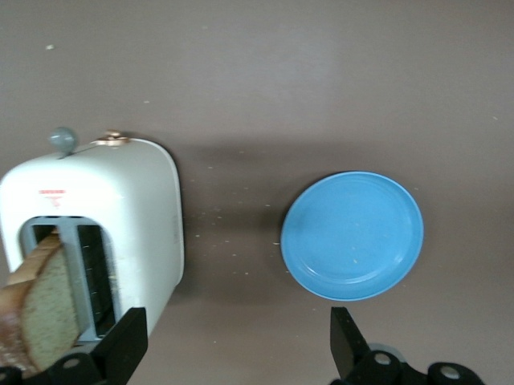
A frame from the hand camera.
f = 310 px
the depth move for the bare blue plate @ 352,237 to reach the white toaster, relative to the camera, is closer
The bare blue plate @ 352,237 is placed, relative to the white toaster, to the right in this shot.
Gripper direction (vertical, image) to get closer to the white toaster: up.
